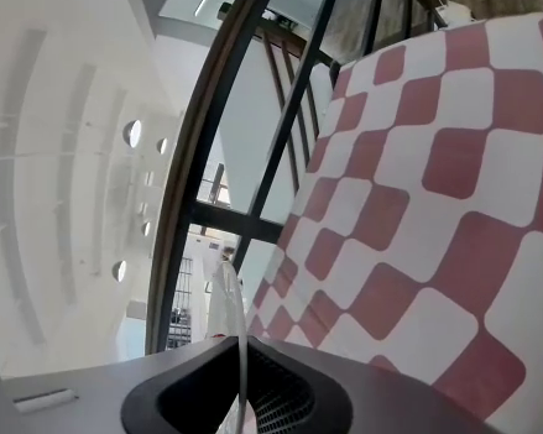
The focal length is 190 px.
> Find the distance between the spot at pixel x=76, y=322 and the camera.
2176 mm
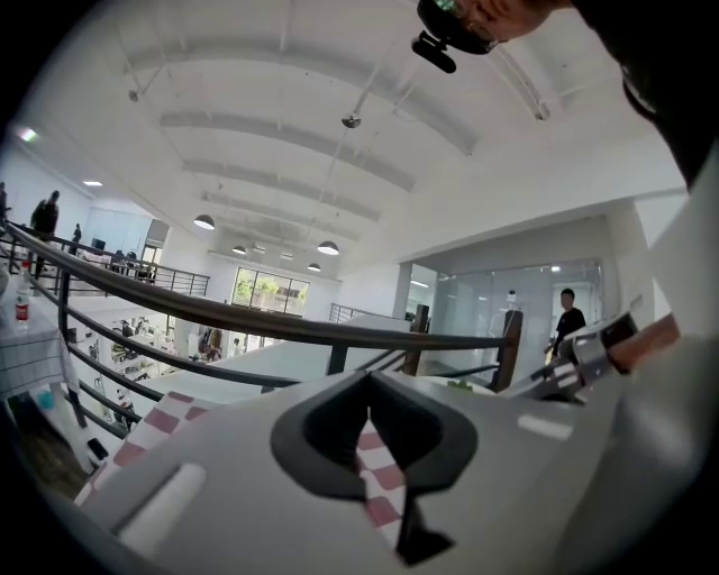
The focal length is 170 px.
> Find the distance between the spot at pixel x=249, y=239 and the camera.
5124 mm
